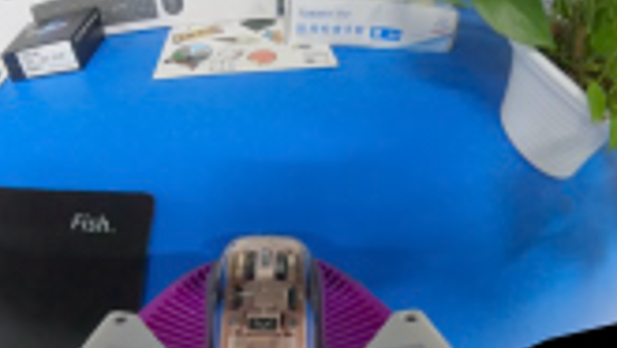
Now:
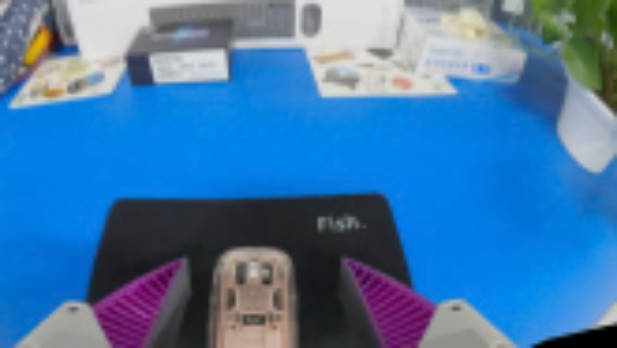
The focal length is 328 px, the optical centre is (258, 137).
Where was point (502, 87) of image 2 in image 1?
[422, 56]
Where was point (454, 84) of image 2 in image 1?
[338, 53]
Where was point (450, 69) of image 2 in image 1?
[337, 35]
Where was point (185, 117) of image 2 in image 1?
[32, 109]
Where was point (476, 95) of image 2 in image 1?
[375, 67]
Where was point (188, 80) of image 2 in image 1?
[49, 72]
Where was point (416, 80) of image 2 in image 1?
[285, 52]
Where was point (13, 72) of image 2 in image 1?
out of view
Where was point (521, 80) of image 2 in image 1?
[454, 47]
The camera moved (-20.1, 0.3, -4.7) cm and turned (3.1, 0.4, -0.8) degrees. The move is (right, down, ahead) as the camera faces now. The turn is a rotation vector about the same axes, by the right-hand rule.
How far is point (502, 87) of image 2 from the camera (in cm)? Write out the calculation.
In image 1: (422, 56)
Lens distortion: too large to triangulate
Depth ≈ 42.9 cm
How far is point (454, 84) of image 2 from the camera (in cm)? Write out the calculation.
In image 1: (338, 53)
Lens distortion: too large to triangulate
Depth ≈ 43.2 cm
